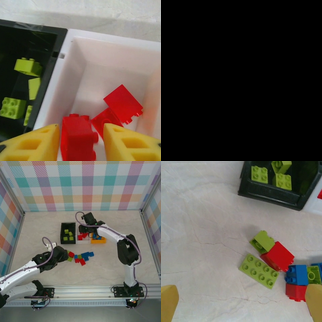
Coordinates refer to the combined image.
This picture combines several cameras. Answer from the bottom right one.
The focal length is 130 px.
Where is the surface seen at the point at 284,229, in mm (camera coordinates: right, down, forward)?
(84, -22, 256)

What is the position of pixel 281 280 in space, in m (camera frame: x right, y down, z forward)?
(0.071, 0.069, 0.232)

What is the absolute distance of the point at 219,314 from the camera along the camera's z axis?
0.200m

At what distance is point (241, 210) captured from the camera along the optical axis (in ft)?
0.808

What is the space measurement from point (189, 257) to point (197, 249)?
1.8 cm

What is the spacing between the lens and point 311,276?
22.5 cm

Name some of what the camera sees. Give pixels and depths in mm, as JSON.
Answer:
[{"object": "flat green plate", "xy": [259, 270], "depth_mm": 218}, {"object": "red brick", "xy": [279, 256], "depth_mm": 208}]

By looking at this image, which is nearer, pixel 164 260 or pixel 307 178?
pixel 164 260

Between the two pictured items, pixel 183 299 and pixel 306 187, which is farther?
pixel 306 187

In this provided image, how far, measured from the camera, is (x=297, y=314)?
0.735 ft

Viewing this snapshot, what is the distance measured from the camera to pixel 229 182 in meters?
0.254

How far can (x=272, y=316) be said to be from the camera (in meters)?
0.215

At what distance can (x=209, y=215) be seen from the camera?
232 mm

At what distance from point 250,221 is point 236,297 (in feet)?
0.440

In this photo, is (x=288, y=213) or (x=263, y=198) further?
(x=288, y=213)

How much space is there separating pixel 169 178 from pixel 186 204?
0.185ft

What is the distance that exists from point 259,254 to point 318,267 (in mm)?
105

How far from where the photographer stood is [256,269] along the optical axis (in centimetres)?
21.7
